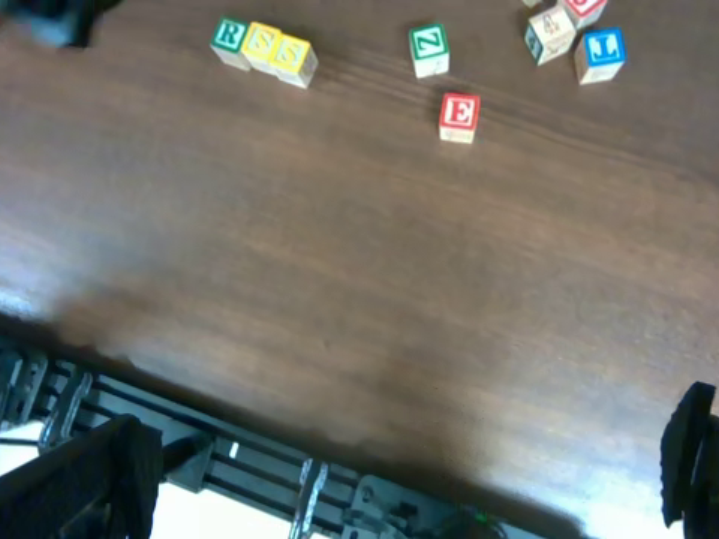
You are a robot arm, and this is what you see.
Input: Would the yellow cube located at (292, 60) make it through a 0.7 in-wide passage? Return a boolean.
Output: False
